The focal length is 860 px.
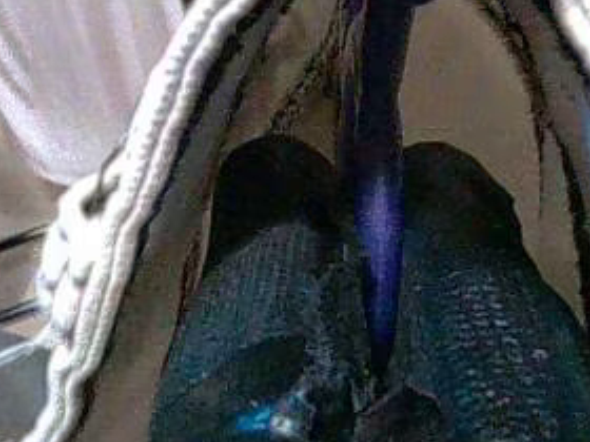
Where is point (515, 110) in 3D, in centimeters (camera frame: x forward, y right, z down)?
(9.7, 2.6, -1.3)

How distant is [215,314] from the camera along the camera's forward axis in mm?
67

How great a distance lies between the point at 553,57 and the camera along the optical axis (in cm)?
7.2

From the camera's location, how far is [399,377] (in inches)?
2.55

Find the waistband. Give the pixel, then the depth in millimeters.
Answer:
[178,127], 77 millimeters

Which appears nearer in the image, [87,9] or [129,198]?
[129,198]

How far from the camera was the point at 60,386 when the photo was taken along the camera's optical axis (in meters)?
0.09

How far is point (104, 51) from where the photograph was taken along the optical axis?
1.02 metres

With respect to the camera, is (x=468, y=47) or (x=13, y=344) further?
(x=13, y=344)

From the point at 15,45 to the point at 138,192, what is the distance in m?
1.00

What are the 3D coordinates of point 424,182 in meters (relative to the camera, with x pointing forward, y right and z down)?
(0.083, 0.013, -0.004)

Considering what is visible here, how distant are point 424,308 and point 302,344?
0.01 meters

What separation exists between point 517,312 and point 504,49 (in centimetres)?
3.8

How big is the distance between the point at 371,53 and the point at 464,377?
0.107 feet

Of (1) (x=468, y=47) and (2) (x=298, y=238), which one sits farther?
(1) (x=468, y=47)

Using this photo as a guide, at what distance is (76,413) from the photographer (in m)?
0.08

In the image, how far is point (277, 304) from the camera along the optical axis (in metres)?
0.07

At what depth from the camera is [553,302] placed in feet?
0.23
